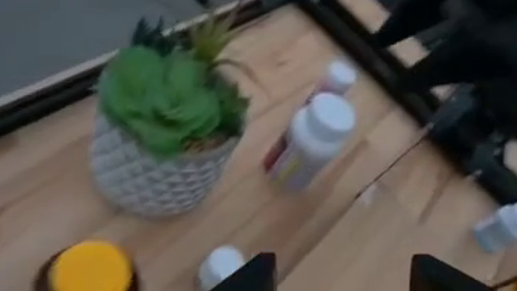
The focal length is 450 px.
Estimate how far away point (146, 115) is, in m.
0.359
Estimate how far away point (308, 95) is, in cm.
67.2
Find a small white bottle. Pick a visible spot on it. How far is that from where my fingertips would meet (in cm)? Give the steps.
Where the fingertips would meet: pixel (352, 279), depth ≈ 11.0 cm
Small white bottle: pixel (324, 121), depth ≈ 46.9 cm
Ahead = object depth − fingertip depth = 46.9 − 11.0 = 35.9 cm
Right of the fingertips ≈ 0.5 cm
Down from the fingertips ≈ -10.1 cm
Total distance = √(ahead² + right² + down²) = √(35.9² + 0.5² + (-10.1)²) = 37.3 cm
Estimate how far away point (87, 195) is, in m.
0.456
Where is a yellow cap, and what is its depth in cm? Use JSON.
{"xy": [91, 272], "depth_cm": 29.6}
